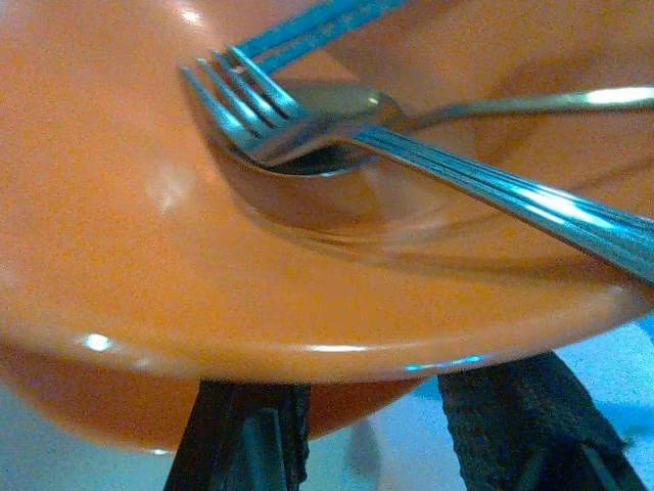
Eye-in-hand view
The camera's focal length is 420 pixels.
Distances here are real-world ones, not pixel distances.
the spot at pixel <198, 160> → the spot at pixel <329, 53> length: 0.058 metres
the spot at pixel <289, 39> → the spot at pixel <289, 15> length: 0.008 metres
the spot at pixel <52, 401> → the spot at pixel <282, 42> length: 0.121 metres
